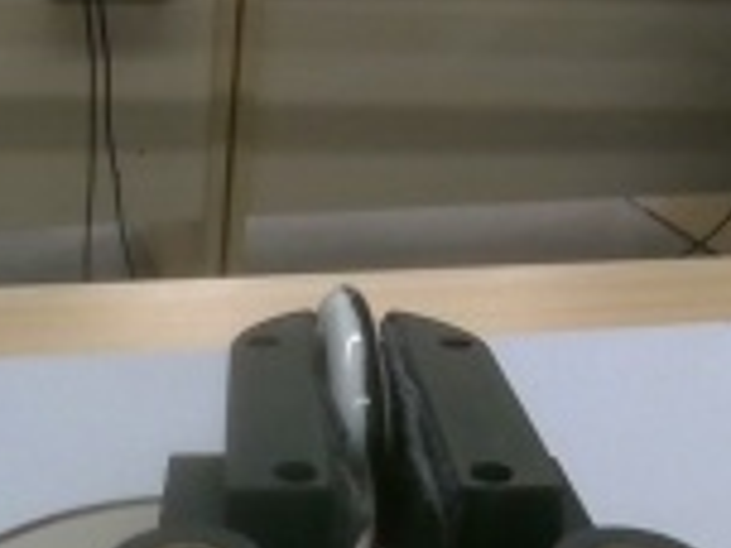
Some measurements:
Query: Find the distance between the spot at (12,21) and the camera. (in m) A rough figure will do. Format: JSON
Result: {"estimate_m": 1.3}
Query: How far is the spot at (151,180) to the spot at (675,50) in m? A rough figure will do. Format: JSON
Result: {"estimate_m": 0.8}
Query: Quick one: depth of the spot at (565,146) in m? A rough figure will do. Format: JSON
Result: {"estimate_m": 1.6}
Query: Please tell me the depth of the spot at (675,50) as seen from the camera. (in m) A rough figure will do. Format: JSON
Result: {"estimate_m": 1.6}
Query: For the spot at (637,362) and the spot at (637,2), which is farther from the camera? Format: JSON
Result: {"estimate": "spot at (637,2)"}
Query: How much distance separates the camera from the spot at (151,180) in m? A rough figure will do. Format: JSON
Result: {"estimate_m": 1.4}
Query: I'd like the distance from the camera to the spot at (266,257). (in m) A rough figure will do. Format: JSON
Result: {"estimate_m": 1.6}
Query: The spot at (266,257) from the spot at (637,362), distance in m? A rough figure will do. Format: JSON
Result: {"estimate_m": 1.2}
